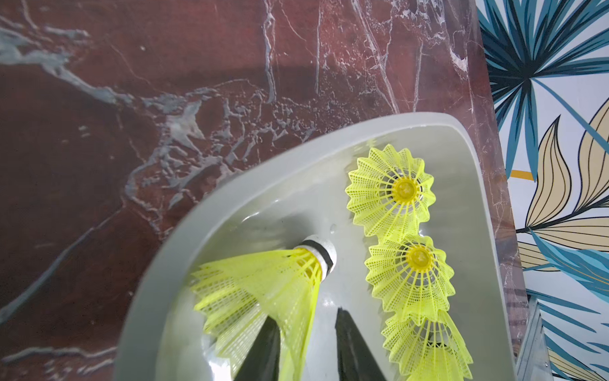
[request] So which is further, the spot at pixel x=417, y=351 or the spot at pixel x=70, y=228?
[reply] The spot at pixel x=417, y=351.
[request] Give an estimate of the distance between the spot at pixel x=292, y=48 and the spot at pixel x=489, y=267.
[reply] 24.7 cm.
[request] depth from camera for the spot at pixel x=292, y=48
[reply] 16.4 cm.
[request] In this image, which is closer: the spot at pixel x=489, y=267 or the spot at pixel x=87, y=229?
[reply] The spot at pixel x=87, y=229.
